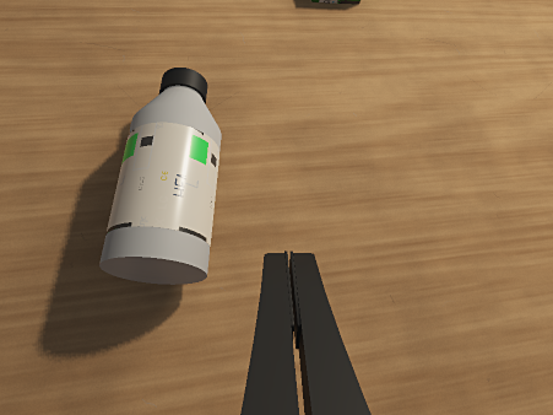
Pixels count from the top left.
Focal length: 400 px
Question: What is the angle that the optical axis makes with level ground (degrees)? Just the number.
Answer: 64

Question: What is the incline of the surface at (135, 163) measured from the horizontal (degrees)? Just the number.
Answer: 35

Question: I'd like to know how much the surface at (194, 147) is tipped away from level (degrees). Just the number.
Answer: 31

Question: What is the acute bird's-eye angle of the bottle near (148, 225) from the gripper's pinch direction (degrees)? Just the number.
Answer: 87

